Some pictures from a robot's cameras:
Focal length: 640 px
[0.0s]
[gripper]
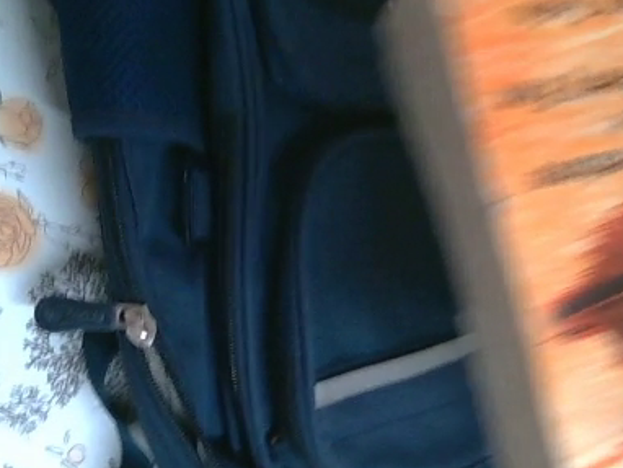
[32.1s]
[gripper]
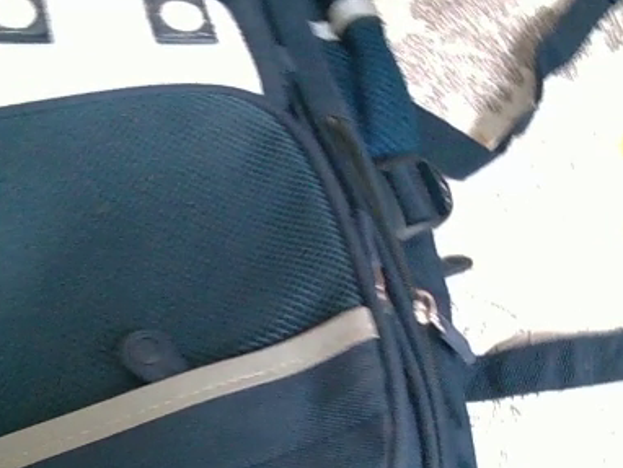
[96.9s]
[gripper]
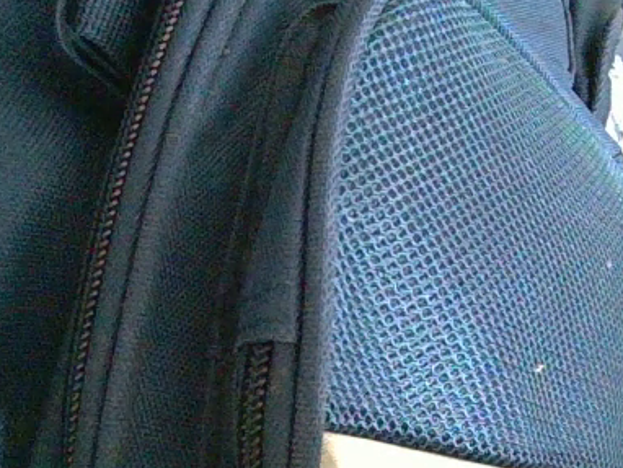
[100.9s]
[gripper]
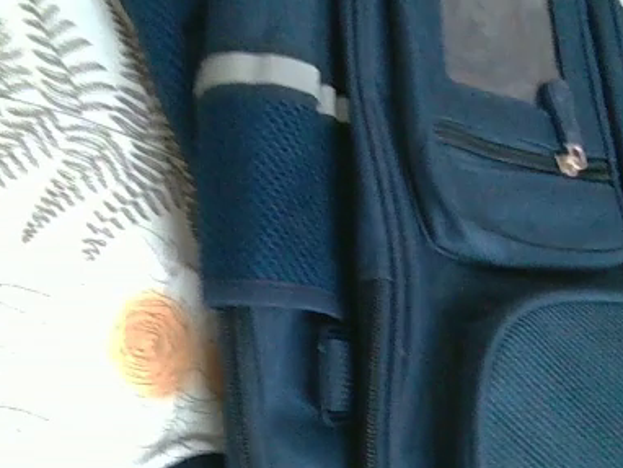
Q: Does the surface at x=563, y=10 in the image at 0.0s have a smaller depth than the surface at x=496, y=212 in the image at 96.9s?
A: No.
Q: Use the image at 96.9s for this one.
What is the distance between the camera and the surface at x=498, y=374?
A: Around 0.13 meters.
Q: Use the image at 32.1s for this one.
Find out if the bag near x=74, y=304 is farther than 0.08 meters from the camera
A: Yes.
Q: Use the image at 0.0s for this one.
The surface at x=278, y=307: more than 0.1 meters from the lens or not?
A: Yes.
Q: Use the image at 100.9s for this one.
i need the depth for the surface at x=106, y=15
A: Around 0.24 meters.
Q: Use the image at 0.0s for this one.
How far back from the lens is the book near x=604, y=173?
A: Around 0.19 meters.
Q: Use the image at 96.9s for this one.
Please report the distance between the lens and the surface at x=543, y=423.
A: Around 0.14 meters.
